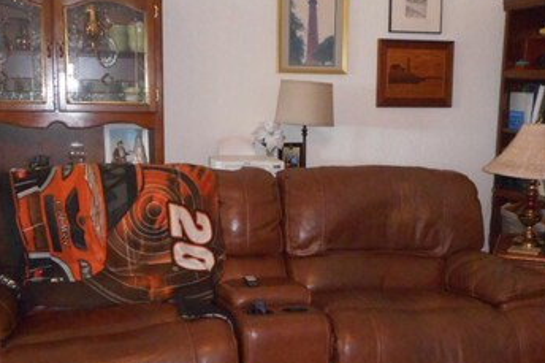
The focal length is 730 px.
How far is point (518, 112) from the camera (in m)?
4.375
